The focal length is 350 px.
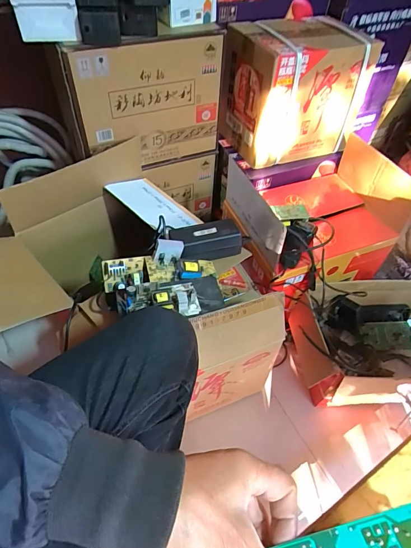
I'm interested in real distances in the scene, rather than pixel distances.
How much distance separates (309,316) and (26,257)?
26.14 inches

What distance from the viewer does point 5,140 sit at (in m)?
1.102

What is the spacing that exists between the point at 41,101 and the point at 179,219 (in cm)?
59.4

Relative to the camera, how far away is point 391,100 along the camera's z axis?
4.326 feet

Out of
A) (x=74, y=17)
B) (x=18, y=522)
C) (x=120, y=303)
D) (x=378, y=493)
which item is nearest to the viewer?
(x=18, y=522)

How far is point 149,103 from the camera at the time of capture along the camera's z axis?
2.870 feet

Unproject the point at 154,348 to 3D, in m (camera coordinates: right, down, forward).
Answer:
(-0.066, 0.098, 0.461)

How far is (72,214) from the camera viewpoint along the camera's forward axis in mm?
920

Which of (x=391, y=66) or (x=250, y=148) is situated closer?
(x=250, y=148)

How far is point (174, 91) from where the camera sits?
0.881 meters

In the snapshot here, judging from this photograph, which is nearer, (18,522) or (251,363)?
(18,522)

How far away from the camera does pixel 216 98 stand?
950 millimetres

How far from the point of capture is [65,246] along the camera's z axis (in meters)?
0.941

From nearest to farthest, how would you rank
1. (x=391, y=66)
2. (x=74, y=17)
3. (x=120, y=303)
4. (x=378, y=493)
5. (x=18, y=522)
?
(x=18, y=522), (x=378, y=493), (x=120, y=303), (x=74, y=17), (x=391, y=66)

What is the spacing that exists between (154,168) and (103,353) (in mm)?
697

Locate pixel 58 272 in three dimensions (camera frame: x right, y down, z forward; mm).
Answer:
(-425, -6, 1018)

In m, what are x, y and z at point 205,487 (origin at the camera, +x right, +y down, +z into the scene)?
(0.000, 0.134, 0.222)

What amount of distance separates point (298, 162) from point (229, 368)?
2.121 feet

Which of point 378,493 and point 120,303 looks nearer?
point 378,493

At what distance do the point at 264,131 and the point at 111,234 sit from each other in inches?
19.96

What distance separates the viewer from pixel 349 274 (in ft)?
3.157

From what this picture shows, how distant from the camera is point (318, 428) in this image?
0.870 meters

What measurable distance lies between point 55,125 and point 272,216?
85.5cm
